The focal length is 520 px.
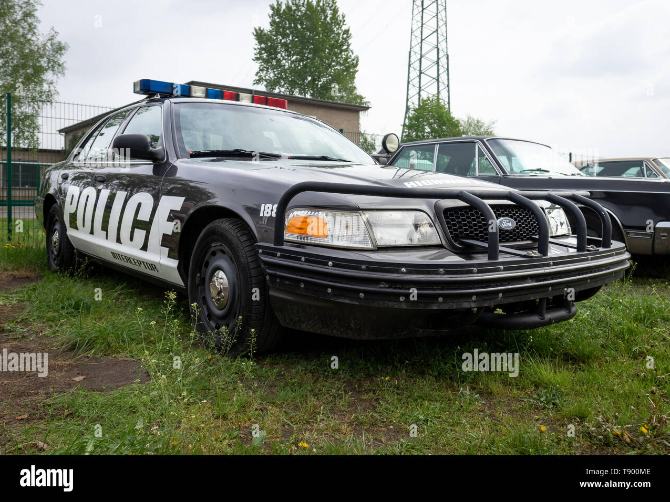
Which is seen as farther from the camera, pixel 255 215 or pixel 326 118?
pixel 326 118

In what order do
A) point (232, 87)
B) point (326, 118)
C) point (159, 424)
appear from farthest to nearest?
1. point (326, 118)
2. point (232, 87)
3. point (159, 424)

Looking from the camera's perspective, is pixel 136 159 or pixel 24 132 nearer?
pixel 136 159

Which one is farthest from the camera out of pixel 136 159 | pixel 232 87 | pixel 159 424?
pixel 232 87

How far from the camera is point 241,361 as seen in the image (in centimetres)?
280

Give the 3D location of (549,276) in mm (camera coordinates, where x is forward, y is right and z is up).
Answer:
(2455, 1019, -123)

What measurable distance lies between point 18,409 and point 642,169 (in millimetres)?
8985

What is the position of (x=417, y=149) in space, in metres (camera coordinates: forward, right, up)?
(6.73, 1.07, 1.31)

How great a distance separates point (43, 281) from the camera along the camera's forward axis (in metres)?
4.99

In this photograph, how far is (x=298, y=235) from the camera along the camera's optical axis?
8.20 ft

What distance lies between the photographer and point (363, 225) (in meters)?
2.40

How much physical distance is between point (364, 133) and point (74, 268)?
10.00 metres

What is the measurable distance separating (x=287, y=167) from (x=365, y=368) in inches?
49.3

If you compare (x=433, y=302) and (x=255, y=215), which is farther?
(x=255, y=215)

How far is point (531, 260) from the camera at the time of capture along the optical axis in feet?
7.77

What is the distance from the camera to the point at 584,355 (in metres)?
3.04

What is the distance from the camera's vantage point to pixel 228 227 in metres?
2.88

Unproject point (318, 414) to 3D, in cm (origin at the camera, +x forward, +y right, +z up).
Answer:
(237, -7, -75)

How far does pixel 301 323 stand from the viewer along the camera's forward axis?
254cm

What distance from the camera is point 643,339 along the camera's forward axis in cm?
325

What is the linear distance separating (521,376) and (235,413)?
152cm

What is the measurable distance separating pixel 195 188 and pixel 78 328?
1.20 metres
